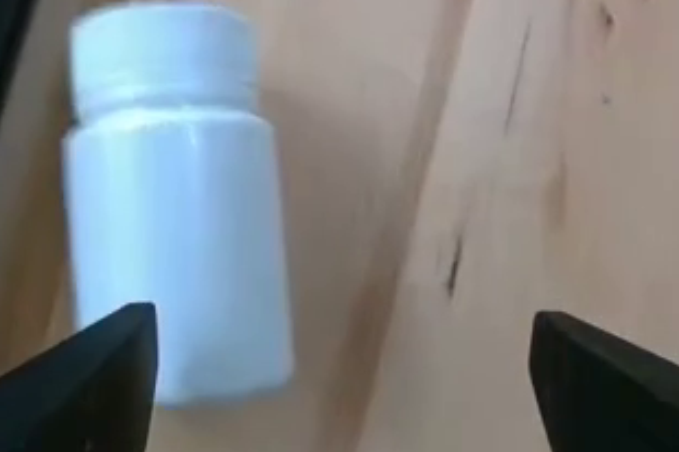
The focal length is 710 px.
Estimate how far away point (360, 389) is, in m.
0.161
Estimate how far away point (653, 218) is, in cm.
17.2
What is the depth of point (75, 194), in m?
0.132
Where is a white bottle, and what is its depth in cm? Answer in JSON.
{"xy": [171, 198], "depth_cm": 12.5}
